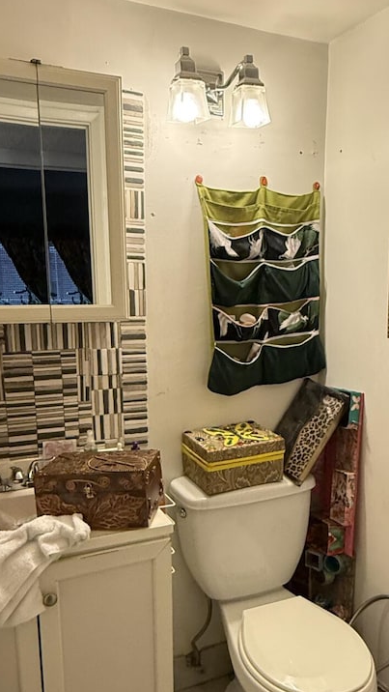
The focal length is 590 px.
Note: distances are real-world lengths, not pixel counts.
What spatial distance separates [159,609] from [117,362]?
0.74m

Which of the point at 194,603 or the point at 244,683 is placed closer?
the point at 244,683

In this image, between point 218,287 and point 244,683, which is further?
point 218,287

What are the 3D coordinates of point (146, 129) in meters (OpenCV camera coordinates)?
(-0.14, -0.63, 1.82)

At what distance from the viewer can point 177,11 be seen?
1830 millimetres

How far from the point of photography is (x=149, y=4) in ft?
5.89

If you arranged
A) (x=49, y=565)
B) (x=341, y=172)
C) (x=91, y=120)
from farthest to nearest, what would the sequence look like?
(x=341, y=172)
(x=91, y=120)
(x=49, y=565)

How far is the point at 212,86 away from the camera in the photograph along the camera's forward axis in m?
1.89

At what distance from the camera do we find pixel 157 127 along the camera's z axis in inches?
72.3

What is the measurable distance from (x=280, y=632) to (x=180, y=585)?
48 centimetres

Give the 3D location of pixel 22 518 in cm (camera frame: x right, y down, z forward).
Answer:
(-46, 47, 158)

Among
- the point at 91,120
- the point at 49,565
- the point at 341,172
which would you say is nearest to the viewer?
the point at 49,565

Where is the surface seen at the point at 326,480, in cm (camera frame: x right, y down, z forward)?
(48, 49, 207)

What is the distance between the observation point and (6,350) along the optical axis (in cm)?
170

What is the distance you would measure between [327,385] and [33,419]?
3.39 feet

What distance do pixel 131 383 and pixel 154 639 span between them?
760 mm

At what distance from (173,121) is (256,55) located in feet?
1.20

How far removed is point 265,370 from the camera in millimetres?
1998

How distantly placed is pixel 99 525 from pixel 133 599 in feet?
0.70

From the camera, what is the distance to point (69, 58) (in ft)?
5.65

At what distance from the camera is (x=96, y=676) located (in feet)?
4.63

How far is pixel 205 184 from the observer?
192cm

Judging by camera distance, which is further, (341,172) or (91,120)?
(341,172)
